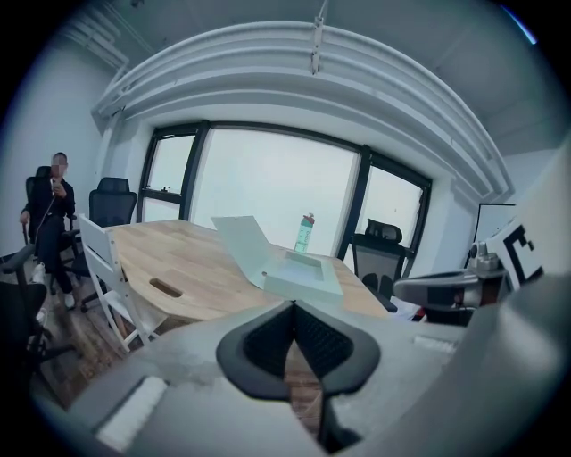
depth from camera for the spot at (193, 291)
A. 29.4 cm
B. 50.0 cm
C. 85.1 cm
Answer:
A. 29.4 cm
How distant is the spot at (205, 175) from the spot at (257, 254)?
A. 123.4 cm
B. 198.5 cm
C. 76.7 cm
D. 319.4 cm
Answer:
A. 123.4 cm
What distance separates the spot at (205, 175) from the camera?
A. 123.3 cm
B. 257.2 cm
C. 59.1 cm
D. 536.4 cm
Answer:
A. 123.3 cm
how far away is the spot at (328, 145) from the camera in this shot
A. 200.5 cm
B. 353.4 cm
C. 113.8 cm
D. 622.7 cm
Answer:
C. 113.8 cm
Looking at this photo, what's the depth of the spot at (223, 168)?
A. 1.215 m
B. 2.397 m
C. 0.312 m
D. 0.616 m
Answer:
A. 1.215 m
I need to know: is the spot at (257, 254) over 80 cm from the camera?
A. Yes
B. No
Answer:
B. No
